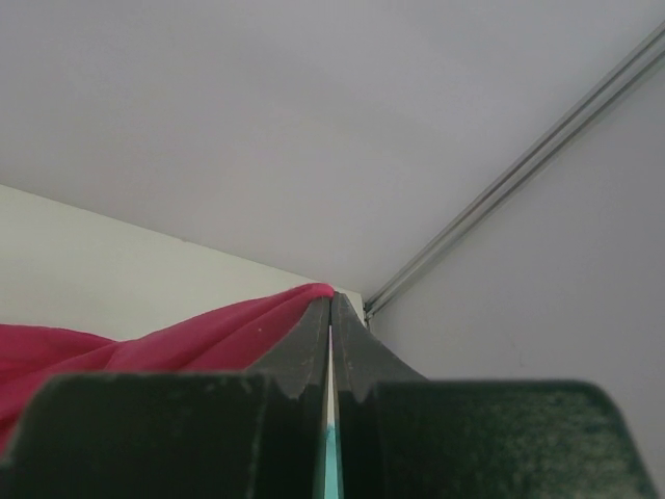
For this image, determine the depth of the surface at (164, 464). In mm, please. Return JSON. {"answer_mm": 29}
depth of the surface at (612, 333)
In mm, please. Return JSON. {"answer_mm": 487}
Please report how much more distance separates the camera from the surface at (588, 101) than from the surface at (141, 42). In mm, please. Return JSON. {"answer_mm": 95}
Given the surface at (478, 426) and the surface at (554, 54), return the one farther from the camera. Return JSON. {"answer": "surface at (554, 54)"}
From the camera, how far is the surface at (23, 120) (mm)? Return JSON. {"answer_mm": 570}
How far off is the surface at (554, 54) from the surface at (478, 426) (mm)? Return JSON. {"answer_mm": 661}
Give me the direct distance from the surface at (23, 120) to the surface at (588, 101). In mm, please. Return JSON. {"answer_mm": 823}
